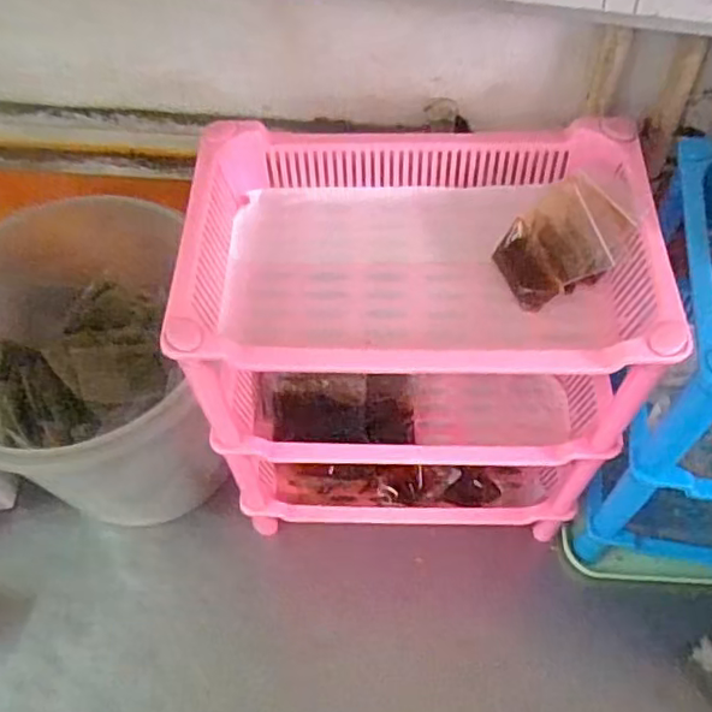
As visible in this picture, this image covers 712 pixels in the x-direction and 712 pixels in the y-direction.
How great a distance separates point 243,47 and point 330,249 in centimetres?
18.8

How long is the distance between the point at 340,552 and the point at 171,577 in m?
0.16

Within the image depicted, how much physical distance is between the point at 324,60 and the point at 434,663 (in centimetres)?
53.0

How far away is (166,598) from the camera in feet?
2.19

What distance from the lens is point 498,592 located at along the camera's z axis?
0.67m

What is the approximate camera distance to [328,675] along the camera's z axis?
0.64 metres

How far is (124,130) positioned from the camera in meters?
0.63

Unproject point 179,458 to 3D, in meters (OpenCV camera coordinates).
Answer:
(-0.146, 0.085, 0.587)

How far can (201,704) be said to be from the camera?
0.62m

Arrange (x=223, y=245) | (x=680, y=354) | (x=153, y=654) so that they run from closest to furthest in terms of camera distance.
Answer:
(x=680, y=354)
(x=223, y=245)
(x=153, y=654)

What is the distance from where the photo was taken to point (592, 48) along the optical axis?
0.53m

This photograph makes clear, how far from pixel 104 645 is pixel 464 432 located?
38.6cm

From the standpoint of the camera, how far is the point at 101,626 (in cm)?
65.7

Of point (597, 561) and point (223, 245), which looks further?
point (597, 561)

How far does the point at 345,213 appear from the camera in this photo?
1.737 ft

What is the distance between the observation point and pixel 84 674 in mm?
636

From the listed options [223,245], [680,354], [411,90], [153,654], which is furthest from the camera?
[153,654]

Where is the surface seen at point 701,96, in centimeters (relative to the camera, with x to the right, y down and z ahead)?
(27.5, -20.6, 56.3)

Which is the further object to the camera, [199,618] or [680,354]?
[199,618]

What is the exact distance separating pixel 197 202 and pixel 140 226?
27.4cm

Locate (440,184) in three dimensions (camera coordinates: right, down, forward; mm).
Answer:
(64, -130, 537)

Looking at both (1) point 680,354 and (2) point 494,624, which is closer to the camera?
(1) point 680,354

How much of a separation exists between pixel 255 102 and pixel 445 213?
0.21 meters
